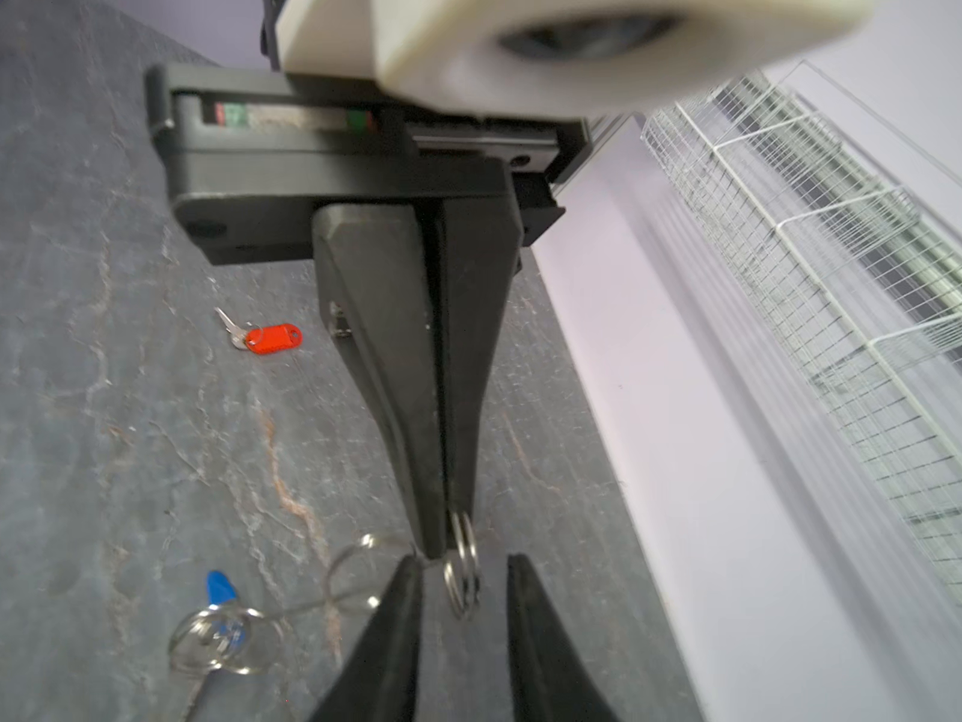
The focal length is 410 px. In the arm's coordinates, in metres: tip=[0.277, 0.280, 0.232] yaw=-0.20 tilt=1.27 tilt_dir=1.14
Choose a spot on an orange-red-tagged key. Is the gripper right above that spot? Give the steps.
Orange-red-tagged key: at (269, 337)
Going straight down, the gripper lands at: (451, 581)
Error right in the image ≈ -0.041 m
Error up in the image ≈ 0.212 m
Image right, in the arm's axes = (cos(yaw), sin(yaw)) = (cos(-0.20), sin(-0.20)) = (0.980, -0.199)
Image up, in the arm's axes = (-sin(yaw), cos(yaw)) = (0.199, 0.980)
Move = error right * image right + error up * image up = -0.041 * (0.980, -0.199) + 0.212 * (0.199, 0.980) = (0.002, 0.216) m
New position = tip + move = (0.277, 0.280) + (0.002, 0.216) = (0.279, 0.496) m
Distance to move = sqrt(0.002^2 + 0.216^2) = 0.216 m
Lined up (within 0.02 m)? 0.216 >= 0.02, so no
